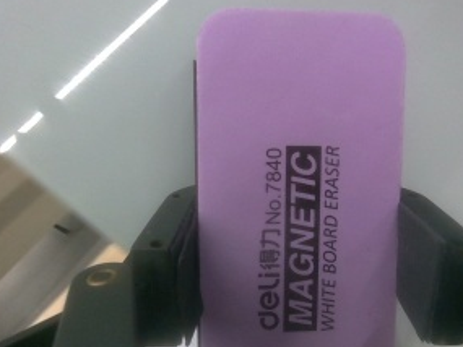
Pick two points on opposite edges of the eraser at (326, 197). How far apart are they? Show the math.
True size ~ 4.8 cm
Edges: (199, 197), (398, 197)
Apparent size = 398 - 199 = 199 px
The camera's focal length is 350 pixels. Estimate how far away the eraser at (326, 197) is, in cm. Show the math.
Distance from the camera = focal length * true size / apparent size = 350 * 4.8 / 199 = 8.4 cm
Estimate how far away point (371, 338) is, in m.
0.09
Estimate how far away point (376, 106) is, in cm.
8.3
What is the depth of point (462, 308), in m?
0.07
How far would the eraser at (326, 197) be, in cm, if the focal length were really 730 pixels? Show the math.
Distance from the camera = focal length * true size / apparent size = 730 * 4.8 / 199 = 17.6 cm
